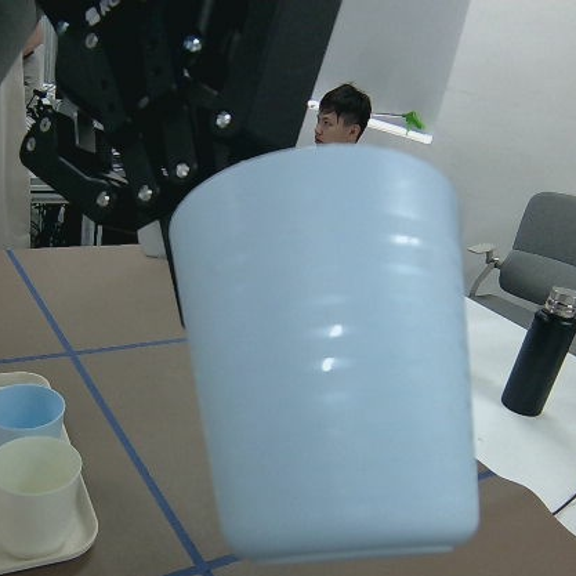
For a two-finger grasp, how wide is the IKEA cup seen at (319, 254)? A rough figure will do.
7 centimeters
